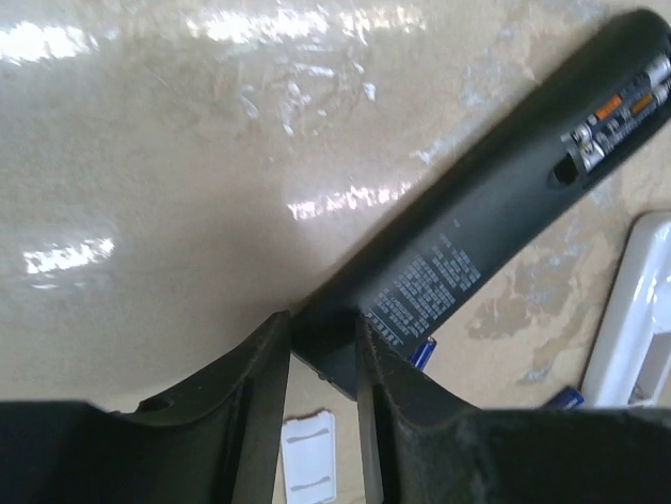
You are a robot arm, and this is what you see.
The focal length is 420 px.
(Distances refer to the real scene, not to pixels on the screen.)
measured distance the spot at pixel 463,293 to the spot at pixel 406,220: 1.6 inches.
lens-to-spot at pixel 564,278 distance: 7.9 inches.
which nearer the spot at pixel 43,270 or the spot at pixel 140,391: The spot at pixel 43,270.
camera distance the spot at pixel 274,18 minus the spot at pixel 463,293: -1.5 inches.
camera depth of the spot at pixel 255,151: 5.3 inches.
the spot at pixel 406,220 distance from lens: 5.8 inches.
